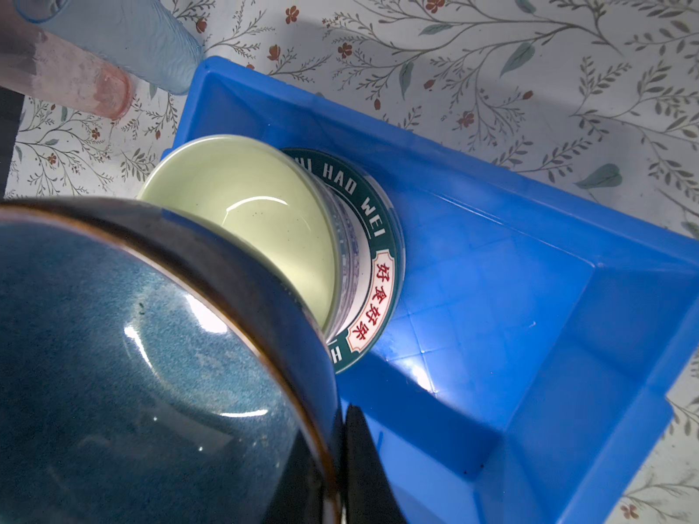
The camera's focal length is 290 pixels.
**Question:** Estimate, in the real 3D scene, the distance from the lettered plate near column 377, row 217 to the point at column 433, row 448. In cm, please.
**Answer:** Around 21.3 centimeters

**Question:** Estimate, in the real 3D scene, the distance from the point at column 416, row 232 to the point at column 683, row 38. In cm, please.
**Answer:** Around 23.7 centimeters

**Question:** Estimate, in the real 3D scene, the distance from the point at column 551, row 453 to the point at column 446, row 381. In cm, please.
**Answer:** Around 8.8 centimeters

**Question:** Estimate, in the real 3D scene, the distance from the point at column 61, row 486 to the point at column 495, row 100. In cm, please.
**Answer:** Around 36.2 centimeters

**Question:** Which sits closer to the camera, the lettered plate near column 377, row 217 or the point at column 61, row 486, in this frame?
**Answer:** The point at column 61, row 486

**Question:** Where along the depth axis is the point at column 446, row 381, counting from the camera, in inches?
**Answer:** Around 11.1 inches

